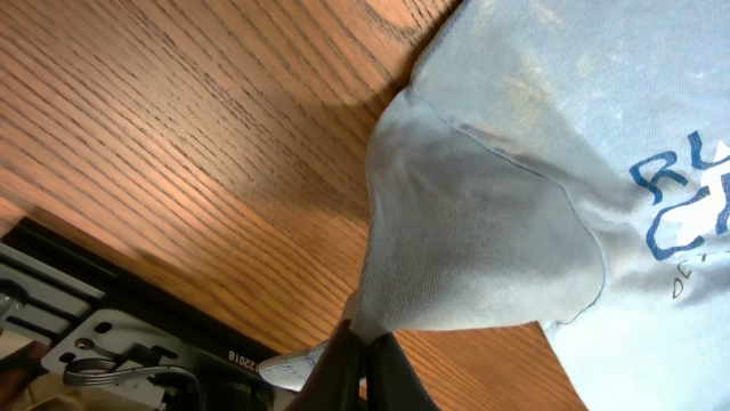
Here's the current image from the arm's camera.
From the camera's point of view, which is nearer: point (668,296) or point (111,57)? point (111,57)
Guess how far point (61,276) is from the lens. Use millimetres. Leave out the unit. 186
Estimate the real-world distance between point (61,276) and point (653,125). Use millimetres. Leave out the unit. 323
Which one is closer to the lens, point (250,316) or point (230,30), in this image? point (230,30)
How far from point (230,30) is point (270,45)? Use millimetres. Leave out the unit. 16
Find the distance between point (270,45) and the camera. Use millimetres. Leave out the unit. 153
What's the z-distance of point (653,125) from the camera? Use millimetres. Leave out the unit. 201
